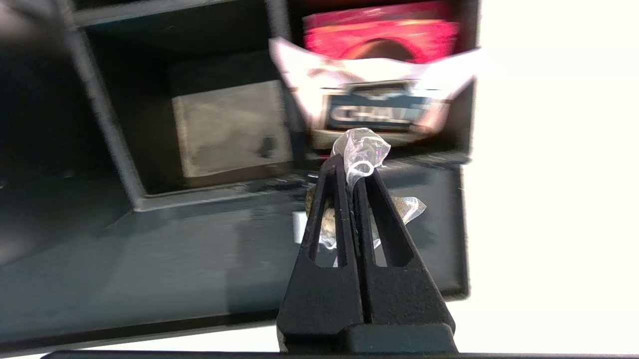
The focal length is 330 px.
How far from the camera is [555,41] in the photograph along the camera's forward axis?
211 mm

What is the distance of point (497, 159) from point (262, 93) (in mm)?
165

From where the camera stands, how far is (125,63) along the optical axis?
15.2 cm

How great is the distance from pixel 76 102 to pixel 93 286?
0.14 m

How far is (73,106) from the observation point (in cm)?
14.6

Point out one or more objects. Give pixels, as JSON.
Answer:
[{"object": "tea bag", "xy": [362, 155]}]

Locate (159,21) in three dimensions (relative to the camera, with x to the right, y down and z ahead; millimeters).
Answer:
(-66, -68, 135)

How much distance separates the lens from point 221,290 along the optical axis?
0.23 metres

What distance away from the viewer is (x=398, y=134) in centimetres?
16.1

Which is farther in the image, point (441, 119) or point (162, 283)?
point (162, 283)

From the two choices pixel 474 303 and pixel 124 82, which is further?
pixel 474 303

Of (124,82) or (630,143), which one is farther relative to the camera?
(630,143)

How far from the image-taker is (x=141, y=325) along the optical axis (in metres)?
0.23

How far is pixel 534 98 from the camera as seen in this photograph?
0.710ft

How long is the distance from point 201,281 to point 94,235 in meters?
0.08

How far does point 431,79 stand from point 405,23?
0.03 metres

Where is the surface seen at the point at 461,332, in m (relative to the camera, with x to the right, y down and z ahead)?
(0.108, 0.112, 0.241)

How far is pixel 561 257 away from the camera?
234 millimetres
